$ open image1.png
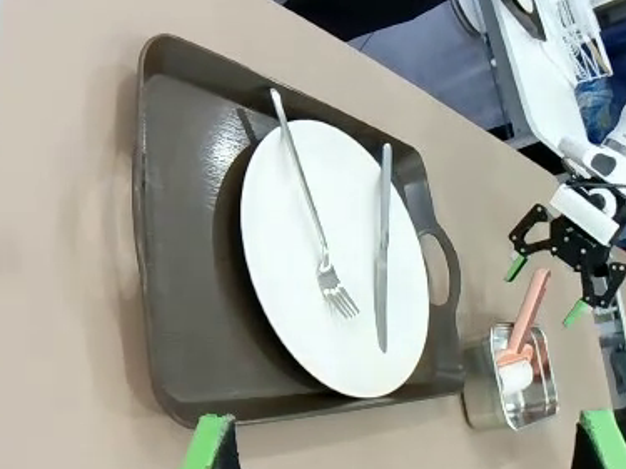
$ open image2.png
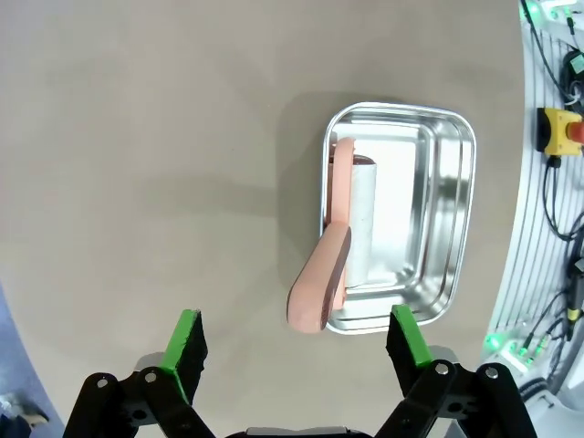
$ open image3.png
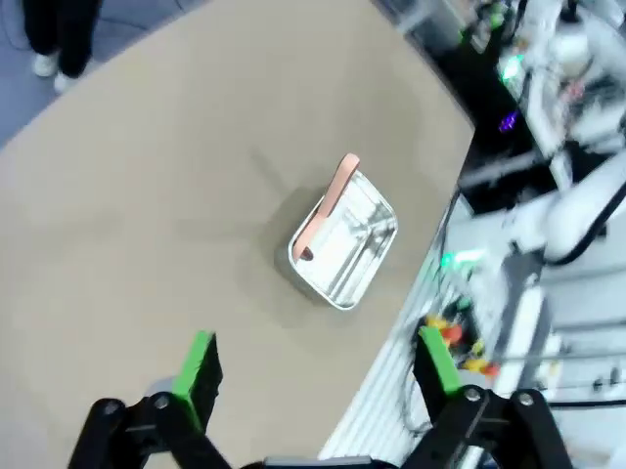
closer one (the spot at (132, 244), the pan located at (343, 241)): The spot at (132, 244).
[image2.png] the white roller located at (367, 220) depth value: 0.25 m.
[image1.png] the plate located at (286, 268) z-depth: 0.49 m.
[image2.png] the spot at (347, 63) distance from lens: 0.26 m.
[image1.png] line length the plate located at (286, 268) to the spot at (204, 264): 0.08 m.
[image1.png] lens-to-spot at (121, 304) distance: 0.38 m.
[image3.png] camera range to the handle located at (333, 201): 0.42 m.
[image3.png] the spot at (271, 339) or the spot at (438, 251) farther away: The spot at (438, 251).
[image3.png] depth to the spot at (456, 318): 0.86 m.
